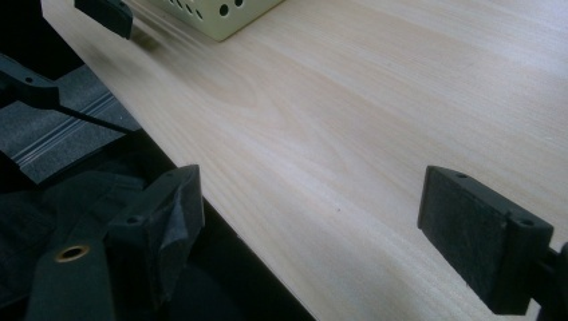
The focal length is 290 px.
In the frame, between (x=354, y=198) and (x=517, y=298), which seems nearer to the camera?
(x=517, y=298)

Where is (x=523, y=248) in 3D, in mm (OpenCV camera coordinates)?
(52, 19, 63)

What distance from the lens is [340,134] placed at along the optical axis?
170 mm

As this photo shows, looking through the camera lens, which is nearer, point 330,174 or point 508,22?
point 330,174

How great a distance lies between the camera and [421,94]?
0.177 metres

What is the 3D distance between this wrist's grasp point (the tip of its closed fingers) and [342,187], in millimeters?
46

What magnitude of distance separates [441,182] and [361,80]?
0.119 meters

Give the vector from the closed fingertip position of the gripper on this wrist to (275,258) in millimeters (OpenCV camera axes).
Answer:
(-13, 40, 26)

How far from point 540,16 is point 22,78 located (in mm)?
319

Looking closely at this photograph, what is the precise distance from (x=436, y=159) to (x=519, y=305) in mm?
95

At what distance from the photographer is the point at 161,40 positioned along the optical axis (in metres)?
0.253

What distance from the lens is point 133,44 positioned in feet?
0.842

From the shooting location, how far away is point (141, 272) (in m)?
0.065

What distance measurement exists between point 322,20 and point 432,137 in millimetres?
132

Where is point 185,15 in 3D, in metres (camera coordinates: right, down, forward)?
(-0.084, -0.124, 0.248)

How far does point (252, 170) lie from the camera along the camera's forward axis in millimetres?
167

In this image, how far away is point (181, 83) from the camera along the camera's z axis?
0.715ft

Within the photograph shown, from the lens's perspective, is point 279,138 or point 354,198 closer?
point 354,198

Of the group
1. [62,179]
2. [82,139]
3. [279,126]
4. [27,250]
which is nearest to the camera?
[279,126]

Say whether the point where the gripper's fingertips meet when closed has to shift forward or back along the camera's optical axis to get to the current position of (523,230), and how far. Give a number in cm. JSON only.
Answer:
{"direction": "back", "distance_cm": 5.1}

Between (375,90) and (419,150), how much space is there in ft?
0.165

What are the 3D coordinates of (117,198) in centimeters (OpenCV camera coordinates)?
(-16.4, 3.8, 28.5)

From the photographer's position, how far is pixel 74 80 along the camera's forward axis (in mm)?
1288

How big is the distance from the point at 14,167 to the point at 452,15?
56.9 centimetres

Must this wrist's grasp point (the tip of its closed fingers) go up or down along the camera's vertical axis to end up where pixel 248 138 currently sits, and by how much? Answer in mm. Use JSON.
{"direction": "up", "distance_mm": 20}

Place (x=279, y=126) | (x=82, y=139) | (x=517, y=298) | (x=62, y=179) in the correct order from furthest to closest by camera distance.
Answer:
(x=82, y=139) → (x=62, y=179) → (x=279, y=126) → (x=517, y=298)

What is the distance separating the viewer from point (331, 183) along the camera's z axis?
0.506 ft
